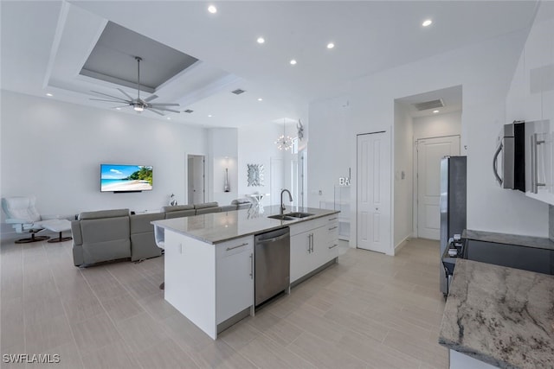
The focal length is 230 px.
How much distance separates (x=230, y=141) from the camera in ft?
29.7

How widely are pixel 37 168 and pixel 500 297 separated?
8.34 m

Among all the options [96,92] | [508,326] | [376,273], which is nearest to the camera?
[508,326]

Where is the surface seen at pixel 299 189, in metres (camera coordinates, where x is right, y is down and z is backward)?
(1.00, 0.23, -10.16)

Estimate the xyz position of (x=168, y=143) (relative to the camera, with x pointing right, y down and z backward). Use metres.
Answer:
(-3.79, -1.45, -8.09)

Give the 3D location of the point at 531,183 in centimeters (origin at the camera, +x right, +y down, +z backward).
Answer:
(140, 0, -128)

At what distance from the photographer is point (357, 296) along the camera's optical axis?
2816 mm

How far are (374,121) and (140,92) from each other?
5471mm

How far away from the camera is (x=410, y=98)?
4176 mm

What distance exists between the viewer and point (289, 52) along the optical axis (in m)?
3.65

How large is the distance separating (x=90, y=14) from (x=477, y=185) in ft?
18.0

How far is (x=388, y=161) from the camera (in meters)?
4.30

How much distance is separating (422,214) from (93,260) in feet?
21.5

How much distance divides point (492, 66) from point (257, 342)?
4.60 metres

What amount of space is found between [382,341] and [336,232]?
73.9 inches

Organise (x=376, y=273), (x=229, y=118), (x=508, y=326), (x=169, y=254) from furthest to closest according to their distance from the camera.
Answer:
(x=229, y=118) > (x=376, y=273) > (x=169, y=254) > (x=508, y=326)

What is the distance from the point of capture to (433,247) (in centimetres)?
470

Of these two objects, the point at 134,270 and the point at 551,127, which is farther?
the point at 134,270

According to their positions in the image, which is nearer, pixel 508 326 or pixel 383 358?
pixel 508 326

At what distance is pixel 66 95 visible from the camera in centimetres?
557

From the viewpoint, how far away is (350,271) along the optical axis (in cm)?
356

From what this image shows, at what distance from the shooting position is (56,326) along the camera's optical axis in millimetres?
2246

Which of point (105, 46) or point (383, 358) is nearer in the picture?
point (383, 358)
